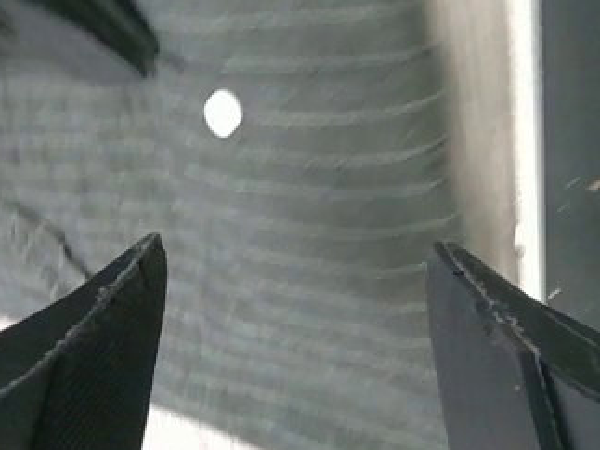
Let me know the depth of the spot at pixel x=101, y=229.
Around 11.3 inches.
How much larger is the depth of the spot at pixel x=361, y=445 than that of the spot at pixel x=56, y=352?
By about 5.7 inches.
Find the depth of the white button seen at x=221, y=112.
About 8.3 inches.
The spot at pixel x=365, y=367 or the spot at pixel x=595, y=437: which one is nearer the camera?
The spot at pixel x=595, y=437 is nearer the lens.
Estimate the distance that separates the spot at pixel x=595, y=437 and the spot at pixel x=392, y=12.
It comes to 4.9 inches.
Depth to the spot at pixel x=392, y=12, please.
Depth: 6.7 inches.
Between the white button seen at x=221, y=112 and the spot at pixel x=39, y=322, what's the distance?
That's roughly 4.7 inches.
